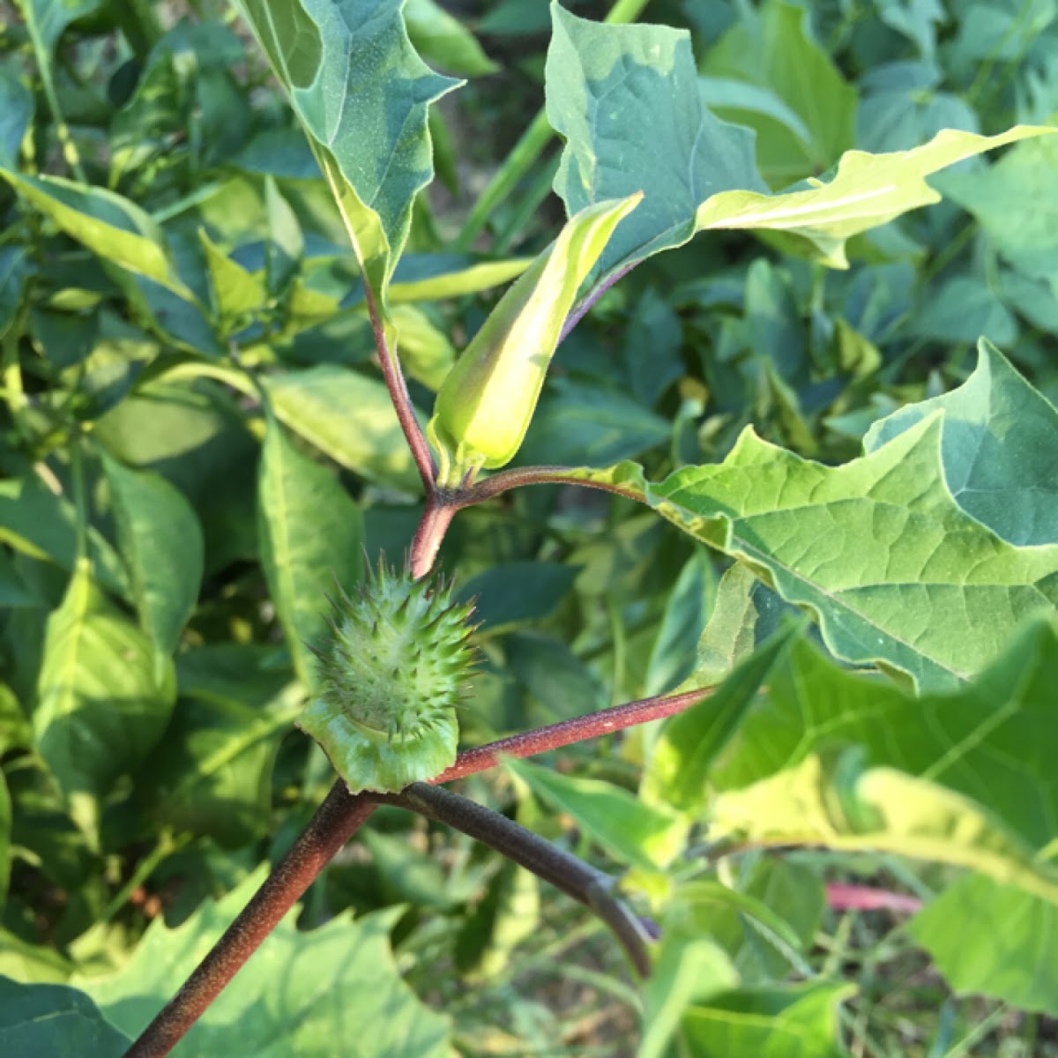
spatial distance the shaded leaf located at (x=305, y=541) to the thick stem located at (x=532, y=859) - 21.9 cm.
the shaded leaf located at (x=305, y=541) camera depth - 51.8 cm.
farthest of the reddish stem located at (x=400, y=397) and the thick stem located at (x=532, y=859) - The reddish stem.
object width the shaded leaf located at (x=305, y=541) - 3.2 cm.
